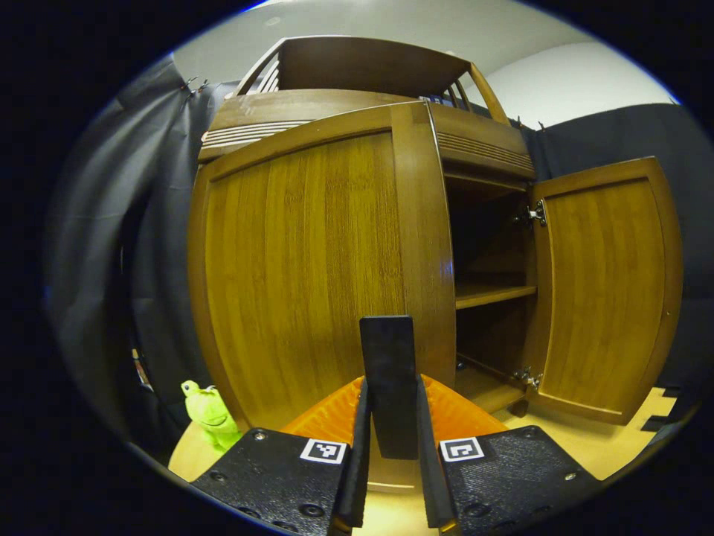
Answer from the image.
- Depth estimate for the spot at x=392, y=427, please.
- Estimated at 106 millimetres.
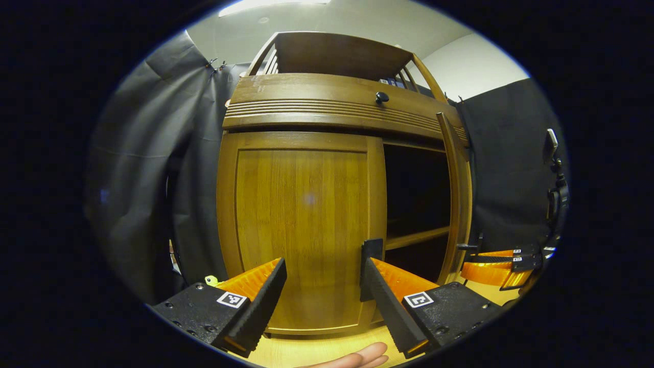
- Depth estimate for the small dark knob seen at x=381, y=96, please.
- Estimated at 232 millimetres.
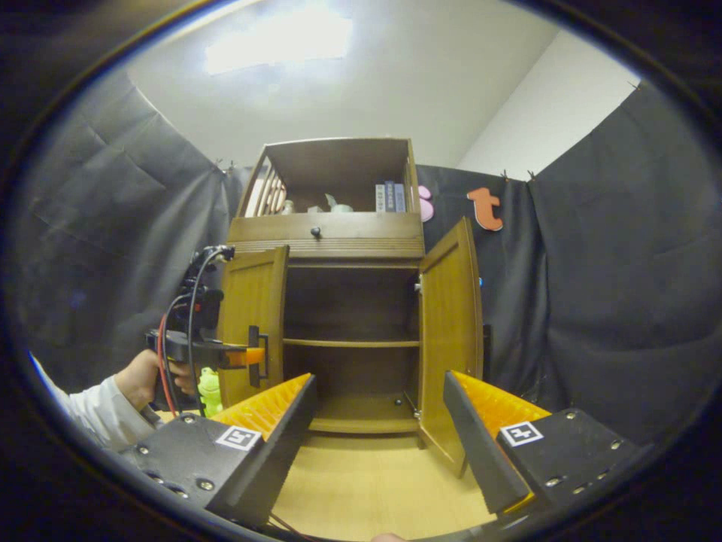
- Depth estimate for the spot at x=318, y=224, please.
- Estimated at 646 millimetres.
